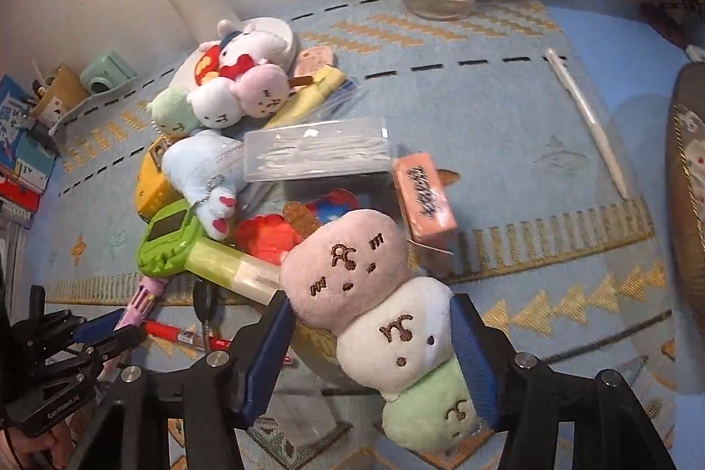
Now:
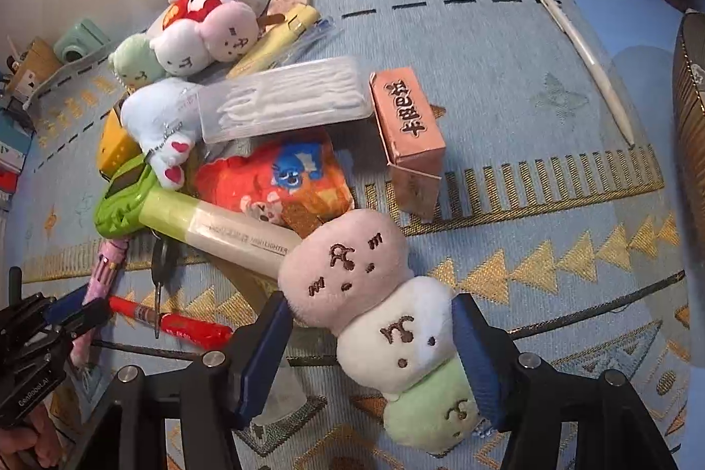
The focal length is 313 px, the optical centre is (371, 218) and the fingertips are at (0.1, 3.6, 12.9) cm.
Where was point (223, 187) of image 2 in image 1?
[263, 241]
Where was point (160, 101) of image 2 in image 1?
[199, 153]
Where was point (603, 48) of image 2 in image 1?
[604, 104]
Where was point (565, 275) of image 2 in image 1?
[558, 319]
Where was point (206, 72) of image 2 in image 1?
[239, 125]
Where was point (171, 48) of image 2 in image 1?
[208, 105]
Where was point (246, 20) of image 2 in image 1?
[278, 83]
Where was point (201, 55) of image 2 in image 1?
[236, 112]
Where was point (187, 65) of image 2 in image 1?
[223, 120]
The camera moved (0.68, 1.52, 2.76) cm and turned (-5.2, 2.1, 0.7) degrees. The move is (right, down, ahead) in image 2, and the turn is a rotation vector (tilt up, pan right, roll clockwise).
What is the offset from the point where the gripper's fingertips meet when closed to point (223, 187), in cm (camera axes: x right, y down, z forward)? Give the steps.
Same point in image 1: (263, 241)
Lens distortion: too large to triangulate
Estimated depth: about 15.3 cm
Right of the camera: about -7.9 cm
Down from the camera: about -1.7 cm
From the fingertips = (right, down, depth) - fingertips = (-7.9, -1.7, 15.3) - (0.1, 3.6, 12.9) = (-8.0, -5.3, 2.4) cm
Is that point where the fingertips would close? no
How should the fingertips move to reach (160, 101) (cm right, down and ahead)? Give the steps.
Same point in image 1: (199, 153)
Lens distortion: too large to triangulate
Estimated depth: about 14.7 cm
Right of the camera: about -12.7 cm
Down from the camera: about -7.1 cm
From the fingertips = (right, down, depth) - fingertips = (-12.7, -7.1, 14.7) - (0.1, 3.6, 12.9) = (-12.8, -10.7, 1.8) cm
Is that point where the fingertips would close? no
